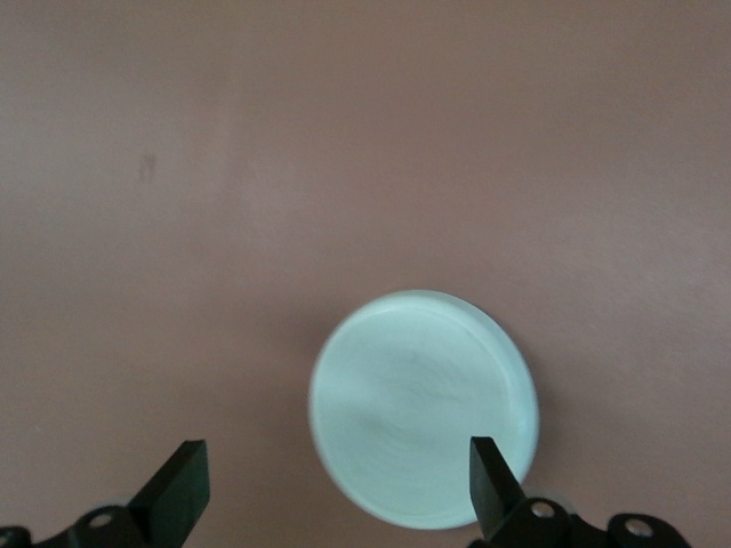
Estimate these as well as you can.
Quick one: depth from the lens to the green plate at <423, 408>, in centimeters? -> 34 cm
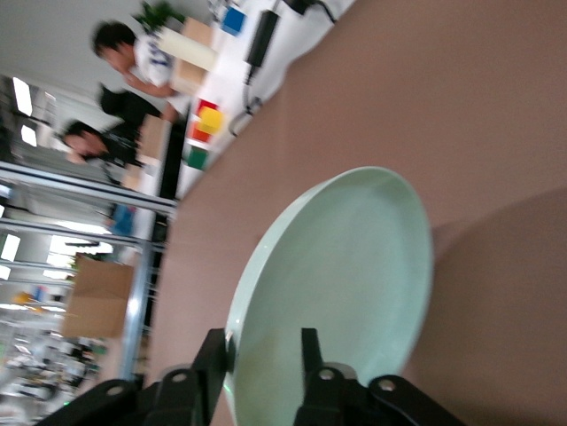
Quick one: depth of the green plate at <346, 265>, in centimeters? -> 20 cm
